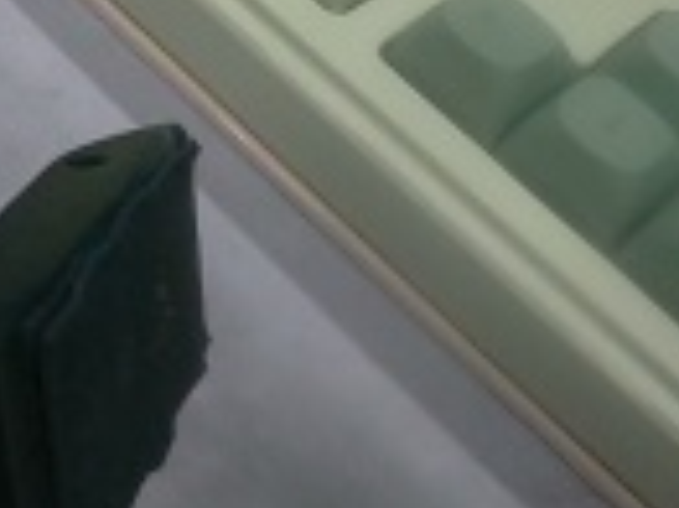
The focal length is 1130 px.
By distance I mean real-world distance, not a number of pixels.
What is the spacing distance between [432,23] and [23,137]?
54mm

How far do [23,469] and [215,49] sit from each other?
0.084m

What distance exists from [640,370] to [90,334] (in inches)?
2.71

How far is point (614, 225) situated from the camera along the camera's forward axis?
0.127 metres

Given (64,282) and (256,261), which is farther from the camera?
(256,261)

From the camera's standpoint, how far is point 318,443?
0.134 m

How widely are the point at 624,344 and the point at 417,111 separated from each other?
37 mm

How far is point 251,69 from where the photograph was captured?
14.1 cm

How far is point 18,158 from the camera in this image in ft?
0.479

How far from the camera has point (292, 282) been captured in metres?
0.144

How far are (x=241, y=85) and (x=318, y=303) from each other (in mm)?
29

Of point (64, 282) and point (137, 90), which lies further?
point (137, 90)

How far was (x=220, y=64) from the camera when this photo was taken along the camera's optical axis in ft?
0.475

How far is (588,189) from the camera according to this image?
0.128 meters

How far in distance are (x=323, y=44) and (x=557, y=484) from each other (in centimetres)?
6.0

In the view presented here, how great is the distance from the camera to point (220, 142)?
0.153m

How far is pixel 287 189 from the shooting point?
0.146 m

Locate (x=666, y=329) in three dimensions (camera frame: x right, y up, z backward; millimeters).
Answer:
(37, -8, -125)

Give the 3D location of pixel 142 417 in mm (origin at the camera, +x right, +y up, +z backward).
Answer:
(-14, -12, -87)

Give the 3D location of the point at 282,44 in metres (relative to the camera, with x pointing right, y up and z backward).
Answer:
(-0.007, 0.026, -0.140)
